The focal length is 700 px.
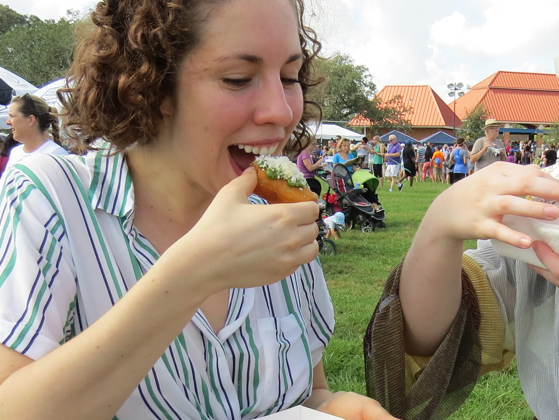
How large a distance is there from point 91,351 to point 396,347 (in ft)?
2.86

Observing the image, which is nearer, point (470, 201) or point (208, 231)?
point (208, 231)

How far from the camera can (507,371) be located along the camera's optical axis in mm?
5892

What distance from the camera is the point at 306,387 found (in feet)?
5.98

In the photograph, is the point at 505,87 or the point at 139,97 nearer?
the point at 139,97

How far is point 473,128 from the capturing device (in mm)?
62556

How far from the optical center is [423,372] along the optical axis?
1789 millimetres

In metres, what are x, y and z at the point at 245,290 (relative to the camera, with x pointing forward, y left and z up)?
(1.68, 0.08, -0.19)

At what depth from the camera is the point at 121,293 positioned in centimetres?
151

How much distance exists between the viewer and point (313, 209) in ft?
4.92

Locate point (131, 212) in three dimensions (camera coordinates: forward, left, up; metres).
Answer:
(1.58, 0.30, -0.01)

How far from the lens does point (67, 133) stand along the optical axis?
187 cm

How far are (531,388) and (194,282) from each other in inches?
39.3

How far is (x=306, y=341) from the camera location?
1834mm

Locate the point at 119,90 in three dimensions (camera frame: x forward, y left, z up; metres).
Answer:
(1.65, 0.33, 0.25)

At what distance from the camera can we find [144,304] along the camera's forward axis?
1.24 m

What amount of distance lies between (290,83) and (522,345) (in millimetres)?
913

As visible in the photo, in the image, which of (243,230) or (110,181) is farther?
(110,181)

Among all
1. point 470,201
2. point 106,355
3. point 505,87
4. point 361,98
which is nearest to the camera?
point 106,355

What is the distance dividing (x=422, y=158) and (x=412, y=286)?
142 feet

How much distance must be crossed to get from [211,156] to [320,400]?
0.73 meters

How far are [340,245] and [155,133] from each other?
37.1ft

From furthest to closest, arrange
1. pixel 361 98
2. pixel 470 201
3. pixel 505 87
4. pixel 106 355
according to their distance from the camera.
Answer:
pixel 505 87 > pixel 361 98 > pixel 470 201 > pixel 106 355
